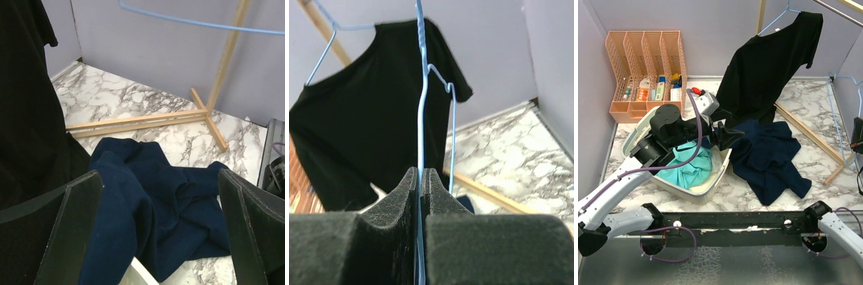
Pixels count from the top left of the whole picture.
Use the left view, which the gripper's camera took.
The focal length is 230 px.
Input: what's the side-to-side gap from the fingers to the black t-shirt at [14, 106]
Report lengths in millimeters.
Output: Left 269 millimeters.
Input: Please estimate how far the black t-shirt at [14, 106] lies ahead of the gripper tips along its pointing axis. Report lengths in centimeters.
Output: 23.7 centimeters.
